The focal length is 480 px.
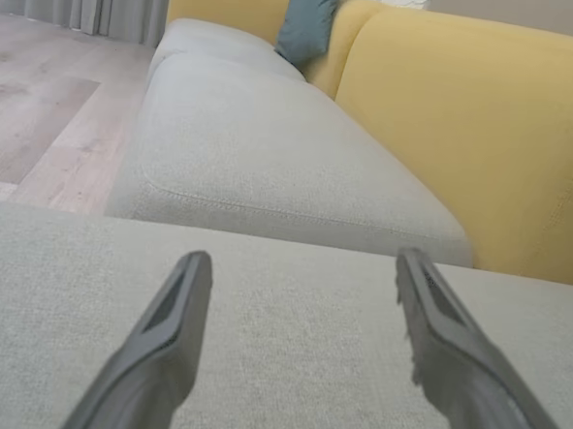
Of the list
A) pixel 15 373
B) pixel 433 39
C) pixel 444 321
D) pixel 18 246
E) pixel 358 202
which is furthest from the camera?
pixel 433 39

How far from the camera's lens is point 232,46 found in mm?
1833

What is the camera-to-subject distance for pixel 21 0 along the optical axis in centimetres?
326.0

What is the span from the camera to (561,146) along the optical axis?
68.3 centimetres

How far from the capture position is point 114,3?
3.376 metres

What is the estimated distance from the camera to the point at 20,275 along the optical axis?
331 millimetres

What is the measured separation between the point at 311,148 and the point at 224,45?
1169mm

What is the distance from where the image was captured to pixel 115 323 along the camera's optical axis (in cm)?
30.6

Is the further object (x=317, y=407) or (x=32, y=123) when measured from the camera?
(x=32, y=123)

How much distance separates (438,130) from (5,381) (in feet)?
3.030

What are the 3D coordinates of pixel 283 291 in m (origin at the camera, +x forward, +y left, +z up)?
(0.390, 0.002, -0.064)

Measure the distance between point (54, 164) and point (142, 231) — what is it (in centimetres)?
106.5

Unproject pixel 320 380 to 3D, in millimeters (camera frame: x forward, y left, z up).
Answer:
(302, -22, -107)

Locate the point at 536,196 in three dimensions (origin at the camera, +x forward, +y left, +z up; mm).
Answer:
(713, -384, 28)

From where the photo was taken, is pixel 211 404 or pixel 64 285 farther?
pixel 64 285

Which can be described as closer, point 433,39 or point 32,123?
point 433,39

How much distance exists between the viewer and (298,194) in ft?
2.245

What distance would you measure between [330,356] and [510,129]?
2.066 ft

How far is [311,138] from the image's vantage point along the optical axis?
890 mm

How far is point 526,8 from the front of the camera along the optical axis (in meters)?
1.277

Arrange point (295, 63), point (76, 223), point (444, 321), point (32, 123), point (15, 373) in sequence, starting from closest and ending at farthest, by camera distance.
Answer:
point (444, 321) → point (15, 373) → point (76, 223) → point (32, 123) → point (295, 63)

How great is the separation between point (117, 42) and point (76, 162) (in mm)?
2251

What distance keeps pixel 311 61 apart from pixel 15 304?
1.794 meters
